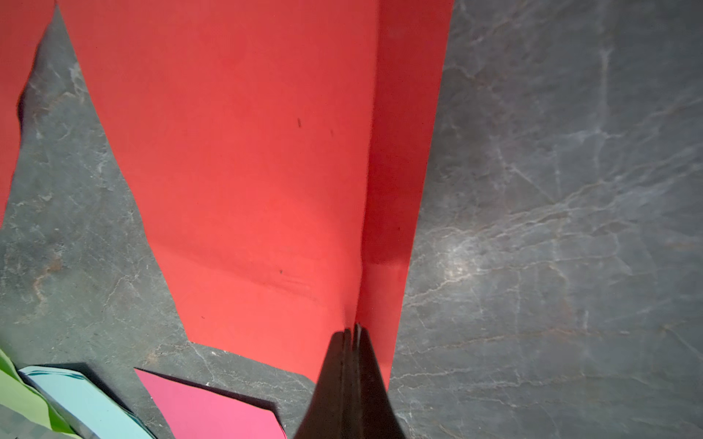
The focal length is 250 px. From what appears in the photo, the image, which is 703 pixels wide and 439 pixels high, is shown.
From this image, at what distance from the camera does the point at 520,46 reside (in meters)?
0.073

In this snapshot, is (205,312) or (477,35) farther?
(205,312)

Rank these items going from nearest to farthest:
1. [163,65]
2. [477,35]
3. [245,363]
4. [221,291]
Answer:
[477,35] < [163,65] < [221,291] < [245,363]

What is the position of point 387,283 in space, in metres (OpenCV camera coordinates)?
(0.020, 0.032, 0.118)

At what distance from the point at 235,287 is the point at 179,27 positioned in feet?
0.388

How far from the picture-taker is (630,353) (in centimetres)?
10.5

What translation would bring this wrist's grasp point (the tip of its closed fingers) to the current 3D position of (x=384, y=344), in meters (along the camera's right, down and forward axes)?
(0.021, 0.018, 0.042)

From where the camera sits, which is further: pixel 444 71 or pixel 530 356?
pixel 530 356

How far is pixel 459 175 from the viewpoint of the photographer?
9.2cm

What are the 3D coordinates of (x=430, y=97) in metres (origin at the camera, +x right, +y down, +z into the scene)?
(0.028, -0.036, 0.082)

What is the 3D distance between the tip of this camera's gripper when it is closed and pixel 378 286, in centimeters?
3.3

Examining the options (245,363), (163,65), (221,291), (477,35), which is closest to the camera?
(477,35)

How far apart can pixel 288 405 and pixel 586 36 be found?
0.251 metres

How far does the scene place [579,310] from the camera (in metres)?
0.103

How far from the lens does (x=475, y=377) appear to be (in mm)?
132

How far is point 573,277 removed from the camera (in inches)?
3.84

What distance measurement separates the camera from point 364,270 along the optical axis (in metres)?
0.116

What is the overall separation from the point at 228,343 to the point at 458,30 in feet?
0.678

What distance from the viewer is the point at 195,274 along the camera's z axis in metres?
0.150

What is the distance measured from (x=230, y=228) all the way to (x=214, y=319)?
0.077 m

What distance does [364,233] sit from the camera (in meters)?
0.108

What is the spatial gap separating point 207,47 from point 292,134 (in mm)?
42

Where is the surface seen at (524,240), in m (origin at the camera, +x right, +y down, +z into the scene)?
(0.070, 0.010, 0.096)

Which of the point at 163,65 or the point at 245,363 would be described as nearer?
the point at 163,65

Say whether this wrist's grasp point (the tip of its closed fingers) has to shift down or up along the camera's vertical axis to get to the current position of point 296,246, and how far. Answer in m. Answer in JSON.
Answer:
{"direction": "up", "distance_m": 0.035}

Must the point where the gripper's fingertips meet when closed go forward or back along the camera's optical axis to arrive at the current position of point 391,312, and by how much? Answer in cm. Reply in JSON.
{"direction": "forward", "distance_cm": 3.1}
